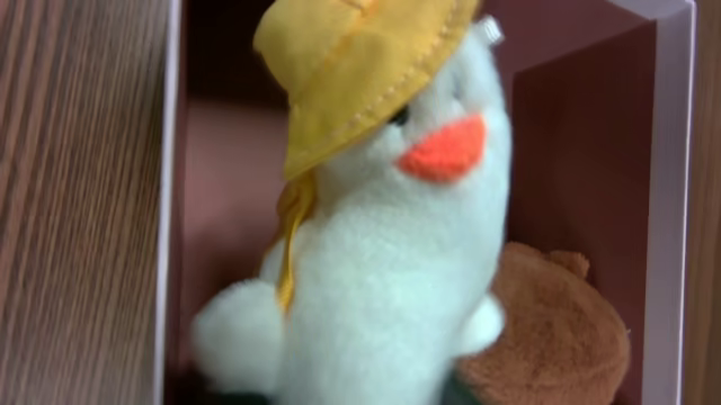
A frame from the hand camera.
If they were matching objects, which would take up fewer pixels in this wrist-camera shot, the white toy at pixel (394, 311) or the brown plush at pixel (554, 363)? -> the brown plush
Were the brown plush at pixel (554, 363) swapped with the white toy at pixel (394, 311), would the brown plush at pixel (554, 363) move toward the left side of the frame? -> yes
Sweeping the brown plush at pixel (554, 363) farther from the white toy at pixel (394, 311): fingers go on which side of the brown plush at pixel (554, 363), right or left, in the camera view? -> left
